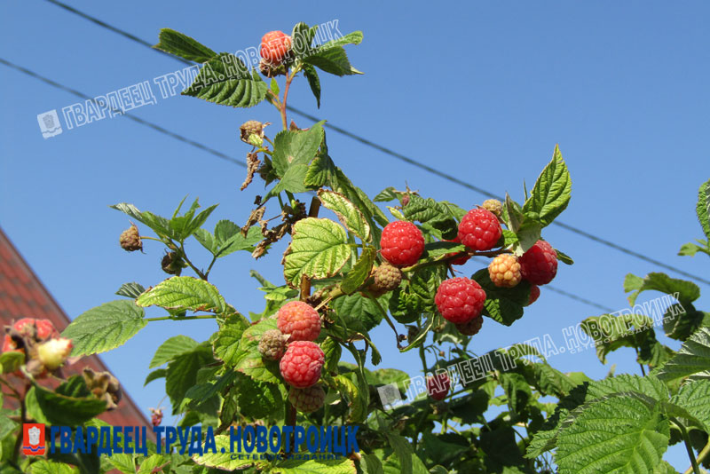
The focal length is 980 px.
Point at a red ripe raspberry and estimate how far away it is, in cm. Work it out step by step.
Location: (460, 299)
Opposite edges: (434, 299), (485, 299)
Apparent span = 485 − 434 = 51 px
Real span ≈ 1.8 cm
Depth = focal length × real span / apparent span = 980 × 1.8 / 51 = 34.6 cm
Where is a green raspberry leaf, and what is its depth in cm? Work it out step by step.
Location: (591, 396)
Opposite edges: (525, 454), (653, 376)
Apparent span = √((653 − 525)² + (454 − 376)²) = 150 px
Real span ≈ 5.8 cm
Depth = focal length × real span / apparent span = 980 × 5.8 / 150 = 37.9 cm
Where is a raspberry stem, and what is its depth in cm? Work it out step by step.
Location: (454, 257)
Opposite edges: (402, 268), (510, 250)
Apparent span = √((510 − 402)² + (268 − 250)²) = 109 px
Real span ≈ 4.1 cm
Depth = focal length × real span / apparent span = 980 × 4.1 / 109 = 36.9 cm
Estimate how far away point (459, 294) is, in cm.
35.5
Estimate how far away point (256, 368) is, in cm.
34.1
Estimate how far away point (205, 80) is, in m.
0.39
